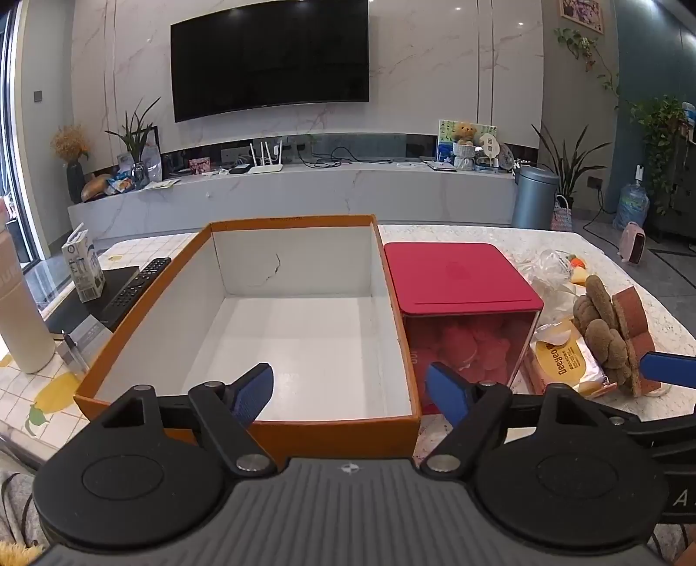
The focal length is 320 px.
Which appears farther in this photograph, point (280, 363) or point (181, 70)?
point (181, 70)

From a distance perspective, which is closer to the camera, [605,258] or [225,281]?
[225,281]

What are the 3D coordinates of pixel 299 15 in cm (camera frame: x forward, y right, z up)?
(128.0, -26.6, 149.2)

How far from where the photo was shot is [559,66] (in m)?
1.444

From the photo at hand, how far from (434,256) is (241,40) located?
184.0 cm

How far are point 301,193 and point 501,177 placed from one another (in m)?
1.144

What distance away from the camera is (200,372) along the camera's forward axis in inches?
12.68

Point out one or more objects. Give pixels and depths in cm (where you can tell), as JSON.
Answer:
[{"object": "milk carton", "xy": [83, 272], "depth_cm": 40.2}, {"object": "brown plush", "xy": [603, 327], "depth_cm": 26.6}, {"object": "white bottle", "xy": [22, 322]}, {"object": "open orange box", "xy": [244, 261], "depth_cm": 40.9}, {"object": "remote", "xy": [137, 285], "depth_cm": 46.8}]

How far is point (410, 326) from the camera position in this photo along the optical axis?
0.238 metres

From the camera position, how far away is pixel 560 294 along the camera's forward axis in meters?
0.345

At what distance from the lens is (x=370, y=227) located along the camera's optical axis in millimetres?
385

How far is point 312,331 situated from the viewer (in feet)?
1.246

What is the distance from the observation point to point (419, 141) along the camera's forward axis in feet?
5.940

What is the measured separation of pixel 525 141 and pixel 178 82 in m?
2.202

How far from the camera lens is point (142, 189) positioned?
168.7 cm

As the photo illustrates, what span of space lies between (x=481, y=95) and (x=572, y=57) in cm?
86.1

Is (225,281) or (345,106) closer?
(225,281)

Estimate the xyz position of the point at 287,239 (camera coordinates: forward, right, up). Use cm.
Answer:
(39.1, -7.5, 6.3)
